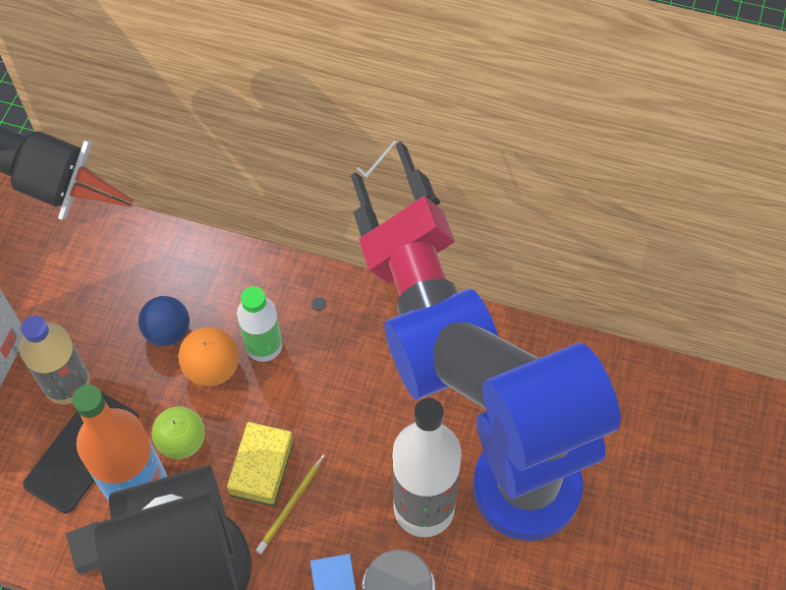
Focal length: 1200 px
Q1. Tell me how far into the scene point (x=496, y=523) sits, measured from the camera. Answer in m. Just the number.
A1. 1.45

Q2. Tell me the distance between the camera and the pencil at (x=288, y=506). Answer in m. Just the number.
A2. 1.48

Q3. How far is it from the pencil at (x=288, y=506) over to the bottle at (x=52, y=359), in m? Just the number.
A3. 0.34

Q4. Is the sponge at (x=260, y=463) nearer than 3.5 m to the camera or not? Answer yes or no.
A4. yes

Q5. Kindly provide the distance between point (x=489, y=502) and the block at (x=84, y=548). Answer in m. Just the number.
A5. 0.49

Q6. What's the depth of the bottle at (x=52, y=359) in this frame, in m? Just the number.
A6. 1.46

